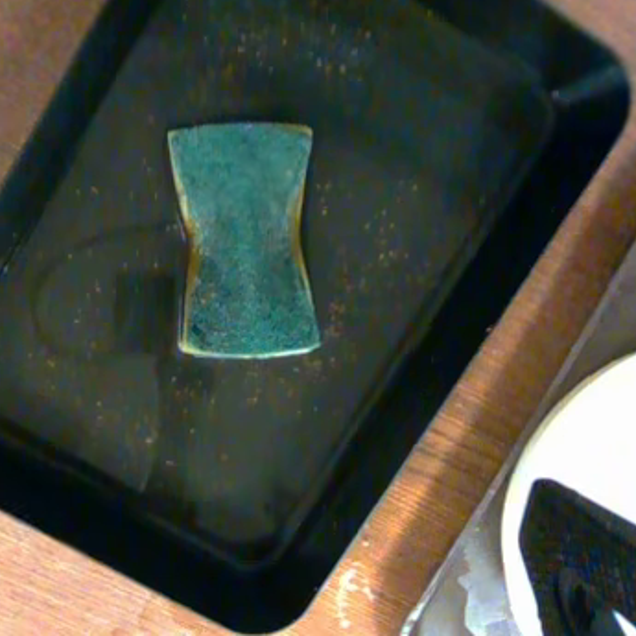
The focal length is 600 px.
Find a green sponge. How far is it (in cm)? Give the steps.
Location: (244, 240)
Opposite edges: (239, 122), (248, 357)
Size in the image = sqrt((248 - 239)^2 + (357 - 122)^2) = 235 px
Actual size ≈ 9.1 cm
Depth = focal length * actual size / size in the image = 600 * 9.1 / 235 = 23.2 cm
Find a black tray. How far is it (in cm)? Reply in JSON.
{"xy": [421, 176], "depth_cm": 26.3}
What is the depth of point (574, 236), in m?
0.272
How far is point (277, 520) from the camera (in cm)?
27.9
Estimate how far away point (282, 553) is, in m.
0.279
